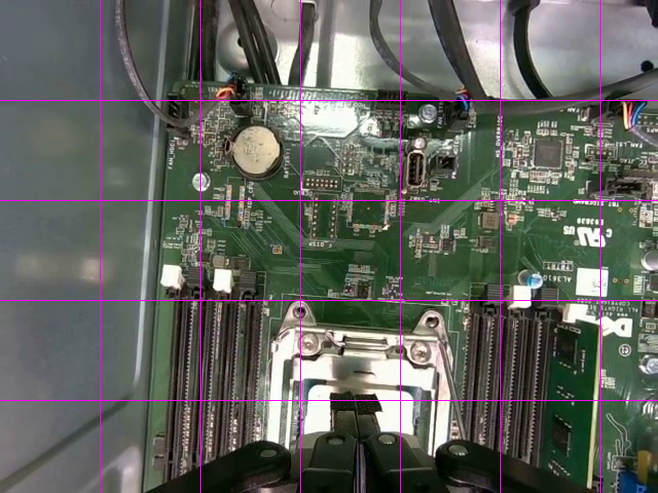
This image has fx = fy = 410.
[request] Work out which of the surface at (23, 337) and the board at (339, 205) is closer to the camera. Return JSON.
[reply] {"value": "surface at (23, 337)"}
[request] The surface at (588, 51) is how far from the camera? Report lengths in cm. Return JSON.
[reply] {"value_cm": 18.4}
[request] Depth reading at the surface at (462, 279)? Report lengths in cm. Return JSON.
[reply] {"value_cm": 17.2}
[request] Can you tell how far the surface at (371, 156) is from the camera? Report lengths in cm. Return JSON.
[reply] {"value_cm": 17.3}
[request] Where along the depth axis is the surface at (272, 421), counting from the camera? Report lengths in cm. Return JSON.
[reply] {"value_cm": 17.2}
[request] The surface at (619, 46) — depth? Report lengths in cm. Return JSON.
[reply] {"value_cm": 18.4}
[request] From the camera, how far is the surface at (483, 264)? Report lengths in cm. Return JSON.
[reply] {"value_cm": 17.1}
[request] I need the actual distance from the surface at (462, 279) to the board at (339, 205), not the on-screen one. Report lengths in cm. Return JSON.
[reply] {"value_cm": 6.0}
